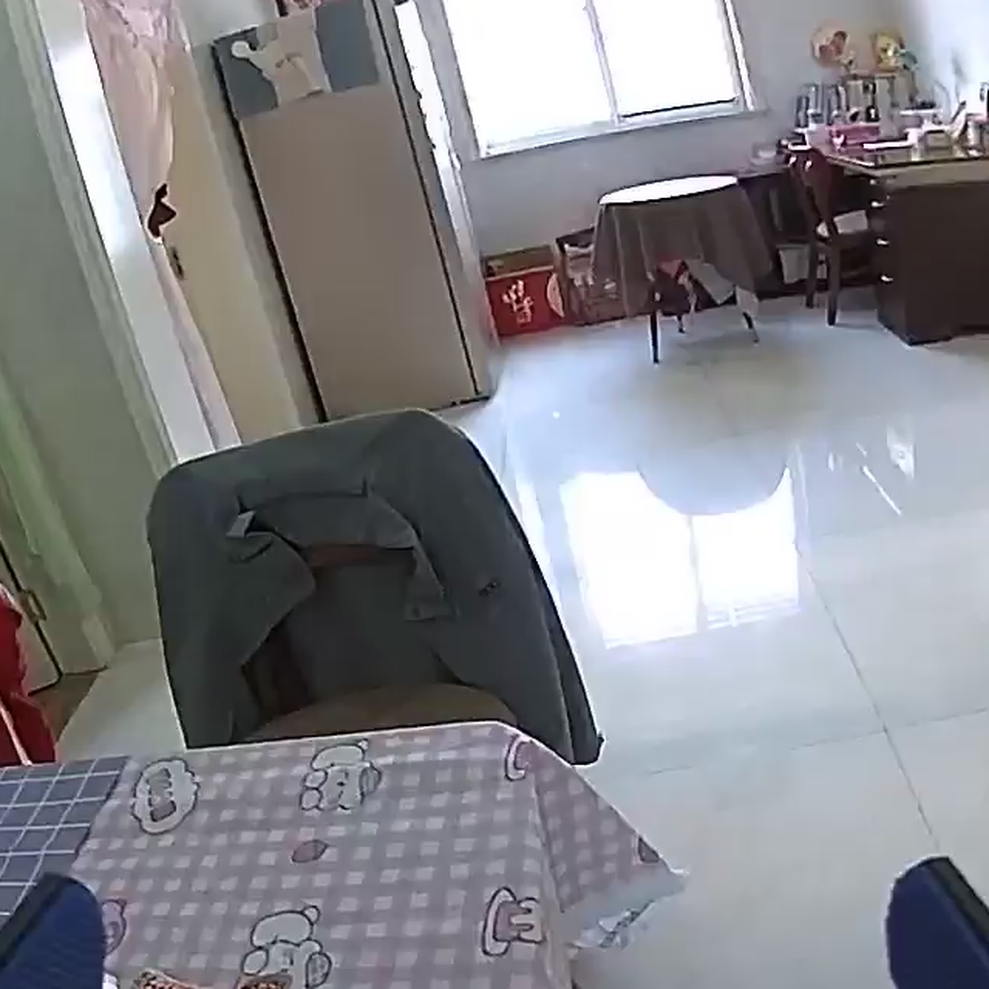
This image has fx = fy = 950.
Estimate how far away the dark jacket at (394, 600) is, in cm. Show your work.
Physical size ~ 55.3 cm
Edges: (163, 634), (544, 579)
Size in pixels = sqrt((544 - 163)**2 + (634 - 579)**2) = 385 px
Distance from the camera = focal length * physical size / size in pixels = 950 * 55.3 / 385 = 136.5 cm
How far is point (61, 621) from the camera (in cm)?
254.6
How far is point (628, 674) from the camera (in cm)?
202.7
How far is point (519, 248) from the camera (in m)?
4.746
